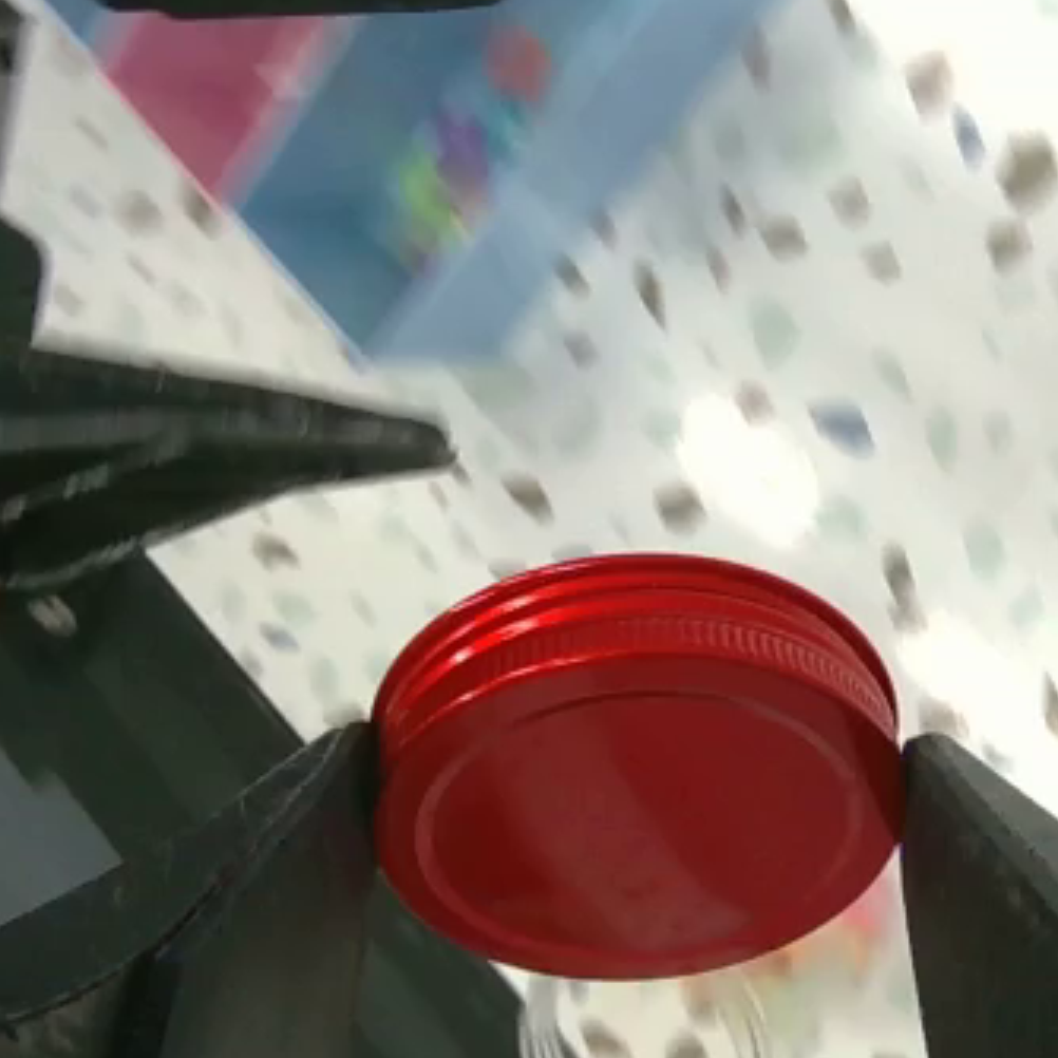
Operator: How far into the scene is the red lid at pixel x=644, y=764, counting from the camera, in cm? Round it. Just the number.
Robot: 13
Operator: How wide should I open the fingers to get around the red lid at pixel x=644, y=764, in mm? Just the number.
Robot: 55
